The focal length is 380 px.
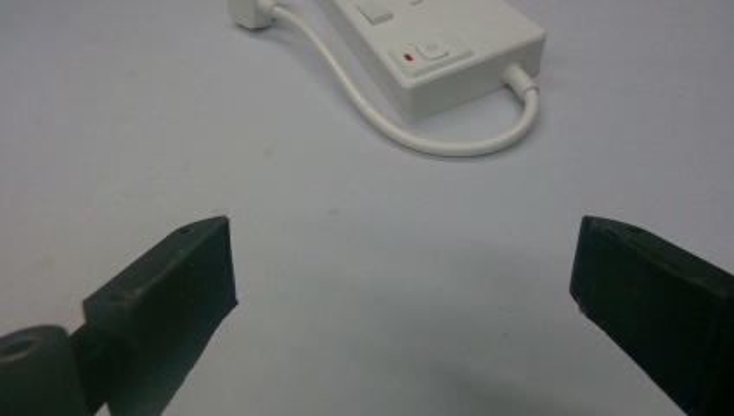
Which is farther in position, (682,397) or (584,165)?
(584,165)

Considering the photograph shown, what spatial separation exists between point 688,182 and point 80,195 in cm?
30.5

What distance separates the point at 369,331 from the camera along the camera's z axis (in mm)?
145

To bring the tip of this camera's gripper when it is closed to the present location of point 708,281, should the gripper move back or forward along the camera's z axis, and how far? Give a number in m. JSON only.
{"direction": "back", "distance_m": 0.049}

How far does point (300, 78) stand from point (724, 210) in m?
0.228

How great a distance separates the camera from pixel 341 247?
0.552ft

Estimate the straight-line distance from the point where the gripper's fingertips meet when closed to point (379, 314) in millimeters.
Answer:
50

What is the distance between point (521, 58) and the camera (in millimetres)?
203

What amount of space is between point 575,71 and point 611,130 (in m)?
0.049

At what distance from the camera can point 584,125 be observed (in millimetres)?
191

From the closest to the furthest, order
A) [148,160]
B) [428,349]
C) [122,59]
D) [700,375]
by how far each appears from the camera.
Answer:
1. [700,375]
2. [428,349]
3. [148,160]
4. [122,59]

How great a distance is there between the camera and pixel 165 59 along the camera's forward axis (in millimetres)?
282

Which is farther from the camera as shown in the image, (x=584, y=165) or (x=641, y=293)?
(x=584, y=165)

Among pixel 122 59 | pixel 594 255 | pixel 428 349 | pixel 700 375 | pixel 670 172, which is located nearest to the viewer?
pixel 700 375

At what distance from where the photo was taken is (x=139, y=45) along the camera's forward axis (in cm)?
30.0

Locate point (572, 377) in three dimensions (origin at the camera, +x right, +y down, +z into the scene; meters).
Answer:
(0.070, 0.058, 0.127)

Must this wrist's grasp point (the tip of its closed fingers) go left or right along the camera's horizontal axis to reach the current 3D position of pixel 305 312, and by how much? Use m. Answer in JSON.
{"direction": "left", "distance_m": 0.033}

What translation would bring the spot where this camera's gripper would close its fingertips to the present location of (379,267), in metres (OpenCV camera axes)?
(-0.003, 0.019, 0.048)

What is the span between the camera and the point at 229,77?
25.8 cm

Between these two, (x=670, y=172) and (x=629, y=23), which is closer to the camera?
(x=670, y=172)

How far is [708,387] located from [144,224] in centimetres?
21.4

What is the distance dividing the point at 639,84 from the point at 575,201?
93 mm

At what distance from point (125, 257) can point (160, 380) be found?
13.8cm

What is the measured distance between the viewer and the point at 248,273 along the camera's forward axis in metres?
0.166

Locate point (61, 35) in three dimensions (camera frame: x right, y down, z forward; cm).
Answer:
(-26.9, -15.1, 33.0)

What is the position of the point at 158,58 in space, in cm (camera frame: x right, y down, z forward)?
(-15.9, -11.4, 28.6)

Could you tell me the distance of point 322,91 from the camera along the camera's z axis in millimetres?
235
